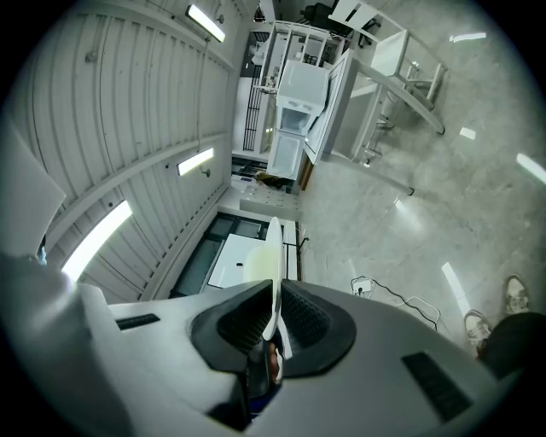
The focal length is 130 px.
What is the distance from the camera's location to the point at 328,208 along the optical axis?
206.0 centimetres

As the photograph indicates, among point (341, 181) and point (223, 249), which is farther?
point (223, 249)

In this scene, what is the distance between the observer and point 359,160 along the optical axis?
0.613 m

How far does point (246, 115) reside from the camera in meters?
4.562

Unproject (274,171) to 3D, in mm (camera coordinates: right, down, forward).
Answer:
(-7, -365, 985)

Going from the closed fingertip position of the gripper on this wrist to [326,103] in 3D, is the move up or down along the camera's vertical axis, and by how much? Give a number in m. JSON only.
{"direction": "up", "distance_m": 0.651}

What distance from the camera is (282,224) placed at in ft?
12.769

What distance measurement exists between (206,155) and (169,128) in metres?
0.963

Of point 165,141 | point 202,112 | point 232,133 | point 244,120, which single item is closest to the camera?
point 165,141

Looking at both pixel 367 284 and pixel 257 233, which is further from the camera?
pixel 257 233

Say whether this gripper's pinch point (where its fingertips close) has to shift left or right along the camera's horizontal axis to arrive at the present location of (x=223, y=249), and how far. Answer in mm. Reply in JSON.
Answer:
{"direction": "left", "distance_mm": 1047}

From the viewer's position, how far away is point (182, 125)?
6.004 ft

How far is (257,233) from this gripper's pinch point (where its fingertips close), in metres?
3.839

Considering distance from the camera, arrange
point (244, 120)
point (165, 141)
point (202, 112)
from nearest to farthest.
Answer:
1. point (165, 141)
2. point (202, 112)
3. point (244, 120)

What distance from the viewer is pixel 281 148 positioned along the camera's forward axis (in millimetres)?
942

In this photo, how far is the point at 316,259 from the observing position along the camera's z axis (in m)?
2.124

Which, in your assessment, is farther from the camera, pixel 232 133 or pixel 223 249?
pixel 232 133

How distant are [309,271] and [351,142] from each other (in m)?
2.211

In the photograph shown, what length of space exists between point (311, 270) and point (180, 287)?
2785 millimetres

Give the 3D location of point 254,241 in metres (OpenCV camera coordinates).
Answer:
(-0.446, 0.519, 2.764)

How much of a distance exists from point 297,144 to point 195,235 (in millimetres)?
3195

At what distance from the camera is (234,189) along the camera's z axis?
15.395ft

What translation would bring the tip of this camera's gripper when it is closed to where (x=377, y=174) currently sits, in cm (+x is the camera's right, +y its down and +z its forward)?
(60.8, -30.5, 51.6)

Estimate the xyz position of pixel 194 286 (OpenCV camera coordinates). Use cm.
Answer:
(-175.1, 150.9, 236.0)

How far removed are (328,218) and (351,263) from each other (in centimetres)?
89.4

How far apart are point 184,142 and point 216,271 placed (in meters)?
2.610

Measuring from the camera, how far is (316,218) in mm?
2508
